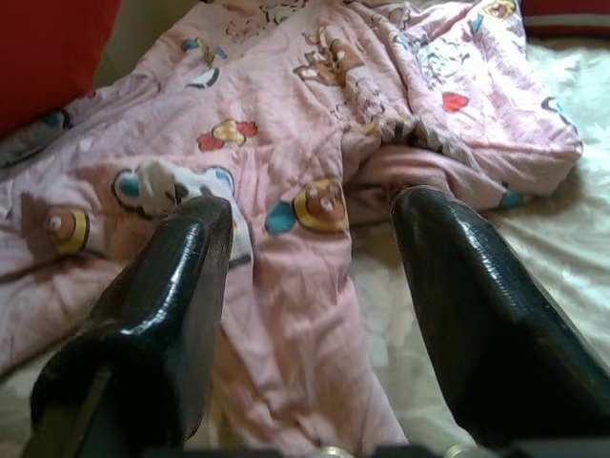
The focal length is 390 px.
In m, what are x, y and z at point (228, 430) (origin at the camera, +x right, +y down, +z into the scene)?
(-0.058, 0.161, 0.295)

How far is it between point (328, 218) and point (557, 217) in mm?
289

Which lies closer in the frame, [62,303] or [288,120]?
[62,303]

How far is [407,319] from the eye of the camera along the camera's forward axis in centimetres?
35.2

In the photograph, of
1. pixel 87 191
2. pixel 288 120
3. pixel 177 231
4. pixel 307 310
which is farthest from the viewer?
pixel 288 120

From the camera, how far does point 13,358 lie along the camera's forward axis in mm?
337

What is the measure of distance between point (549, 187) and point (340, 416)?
0.382 metres

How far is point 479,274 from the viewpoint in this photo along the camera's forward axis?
0.061m

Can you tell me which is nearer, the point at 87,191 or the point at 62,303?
the point at 62,303

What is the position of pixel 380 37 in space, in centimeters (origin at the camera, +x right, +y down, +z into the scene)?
(17.7, -42.2, 85.1)

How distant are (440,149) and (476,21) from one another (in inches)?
21.98

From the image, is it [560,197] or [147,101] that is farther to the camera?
[147,101]

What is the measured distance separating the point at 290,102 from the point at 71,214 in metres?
0.405

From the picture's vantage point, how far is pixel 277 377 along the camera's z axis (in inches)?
11.68

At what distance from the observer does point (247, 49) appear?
2.769ft

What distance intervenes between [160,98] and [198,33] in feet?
0.987

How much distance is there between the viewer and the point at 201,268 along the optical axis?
66 millimetres

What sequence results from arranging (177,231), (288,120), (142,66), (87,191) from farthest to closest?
(142,66), (288,120), (87,191), (177,231)

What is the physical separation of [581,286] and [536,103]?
1.076 ft

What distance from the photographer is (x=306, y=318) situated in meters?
0.312

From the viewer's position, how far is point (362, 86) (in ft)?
2.100

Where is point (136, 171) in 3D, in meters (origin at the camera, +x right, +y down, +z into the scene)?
(-0.172, -0.056, 0.393)

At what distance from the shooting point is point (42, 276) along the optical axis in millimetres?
383
